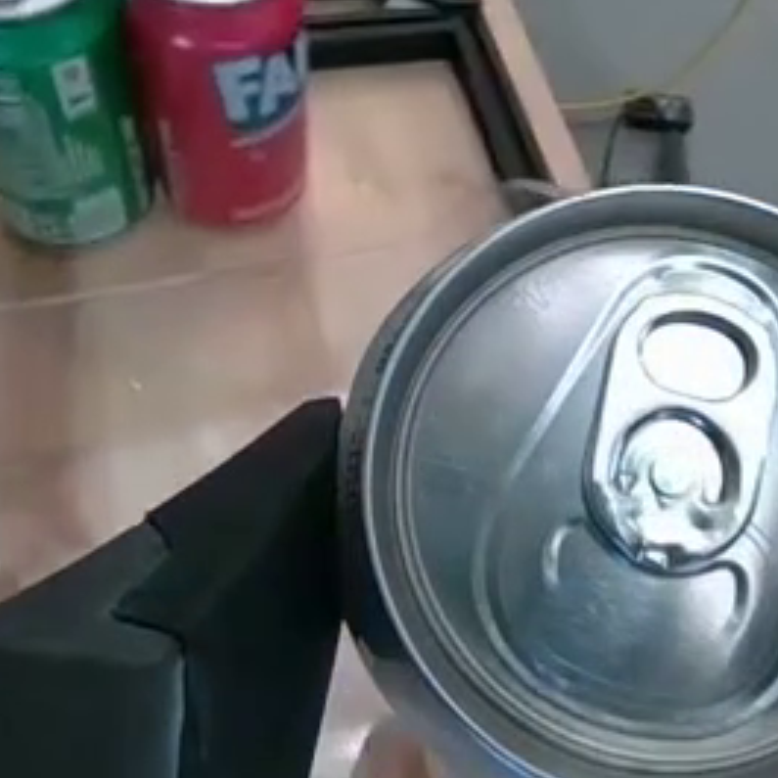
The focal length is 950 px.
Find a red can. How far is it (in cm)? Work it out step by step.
Pixel: (227, 30)
Edges: (136, 68), (306, 68)
Size in pixels = 306 − 136 = 170 px
Actual size ≈ 6.0 cm
Depth = focal length × actual size ÷ size in pixels = 950 × 6.0 ÷ 170 = 33.5 cm
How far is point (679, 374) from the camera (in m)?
0.088
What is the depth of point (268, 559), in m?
0.073
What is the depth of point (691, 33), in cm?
206.3
